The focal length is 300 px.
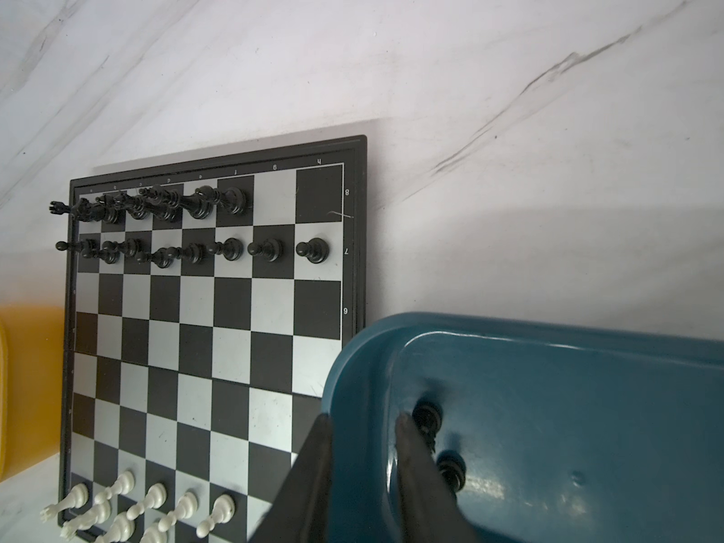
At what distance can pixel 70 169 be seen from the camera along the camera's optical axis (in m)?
0.336

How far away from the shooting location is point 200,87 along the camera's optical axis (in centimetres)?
26.5

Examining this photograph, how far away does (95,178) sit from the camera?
28.4cm

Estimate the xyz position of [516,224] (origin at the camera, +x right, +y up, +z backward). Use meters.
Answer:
(0.090, 0.026, -0.177)

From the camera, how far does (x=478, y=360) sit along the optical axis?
18.2cm

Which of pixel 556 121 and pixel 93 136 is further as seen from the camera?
pixel 93 136

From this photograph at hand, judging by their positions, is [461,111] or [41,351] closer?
[461,111]

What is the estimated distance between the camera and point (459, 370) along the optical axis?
18.6 cm

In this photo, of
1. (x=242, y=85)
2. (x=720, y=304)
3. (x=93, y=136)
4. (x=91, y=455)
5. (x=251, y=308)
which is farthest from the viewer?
(x=93, y=136)

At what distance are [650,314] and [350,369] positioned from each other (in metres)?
0.154

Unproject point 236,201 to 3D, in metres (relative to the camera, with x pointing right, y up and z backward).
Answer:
(-0.089, 0.047, -0.213)

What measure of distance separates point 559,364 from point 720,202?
0.104 meters

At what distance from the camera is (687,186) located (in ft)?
0.491

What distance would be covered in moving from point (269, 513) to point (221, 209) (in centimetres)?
21.1

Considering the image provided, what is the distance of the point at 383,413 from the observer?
0.655 feet

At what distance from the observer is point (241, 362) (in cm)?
22.3

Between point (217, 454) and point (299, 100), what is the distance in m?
0.258

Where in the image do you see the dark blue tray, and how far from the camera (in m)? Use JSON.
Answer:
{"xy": [596, 423], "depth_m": 0.163}
